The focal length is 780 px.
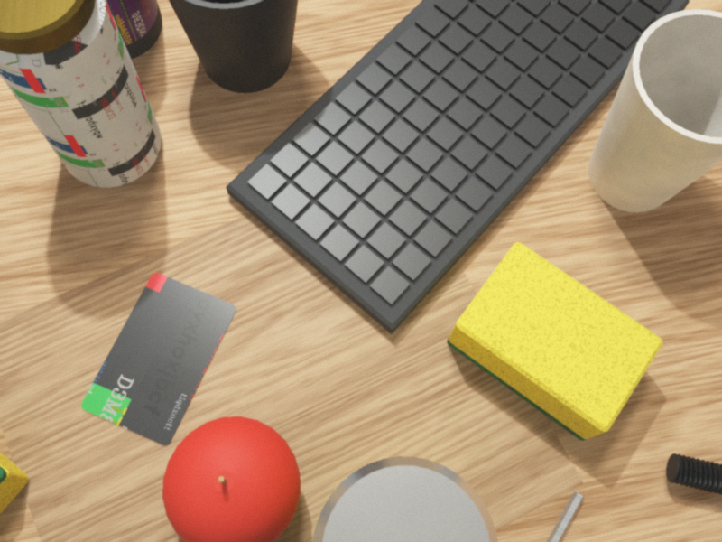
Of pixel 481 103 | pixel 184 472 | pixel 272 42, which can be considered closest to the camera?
pixel 184 472

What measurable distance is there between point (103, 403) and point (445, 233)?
212 millimetres

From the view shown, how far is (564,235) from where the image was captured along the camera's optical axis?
0.467 metres

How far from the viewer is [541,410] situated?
0.427m

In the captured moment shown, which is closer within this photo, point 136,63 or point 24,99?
point 24,99

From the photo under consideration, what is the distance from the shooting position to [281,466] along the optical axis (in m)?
0.367

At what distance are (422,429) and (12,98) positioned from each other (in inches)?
12.75

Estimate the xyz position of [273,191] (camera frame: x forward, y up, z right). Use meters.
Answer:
(0.452, 0.046, -0.051)

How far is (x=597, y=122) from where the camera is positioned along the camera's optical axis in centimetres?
49.4

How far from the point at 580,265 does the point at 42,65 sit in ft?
1.012

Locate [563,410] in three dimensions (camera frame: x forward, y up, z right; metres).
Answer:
(0.404, -0.072, 0.105)

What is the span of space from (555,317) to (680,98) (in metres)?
0.153

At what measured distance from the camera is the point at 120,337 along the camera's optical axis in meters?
0.437

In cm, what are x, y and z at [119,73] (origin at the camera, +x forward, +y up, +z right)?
(38.7, 9.8, -12.0)

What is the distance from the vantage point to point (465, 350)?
0.430 m

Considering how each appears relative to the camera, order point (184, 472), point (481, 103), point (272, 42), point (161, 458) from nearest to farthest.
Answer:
1. point (184, 472)
2. point (161, 458)
3. point (272, 42)
4. point (481, 103)

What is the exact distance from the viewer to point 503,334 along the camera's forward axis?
15.91 inches

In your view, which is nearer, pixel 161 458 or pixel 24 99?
pixel 24 99

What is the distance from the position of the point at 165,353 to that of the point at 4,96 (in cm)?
20.0

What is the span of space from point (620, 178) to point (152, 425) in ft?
0.966

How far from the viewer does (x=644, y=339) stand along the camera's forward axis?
40.6 cm

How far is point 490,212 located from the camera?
0.455m
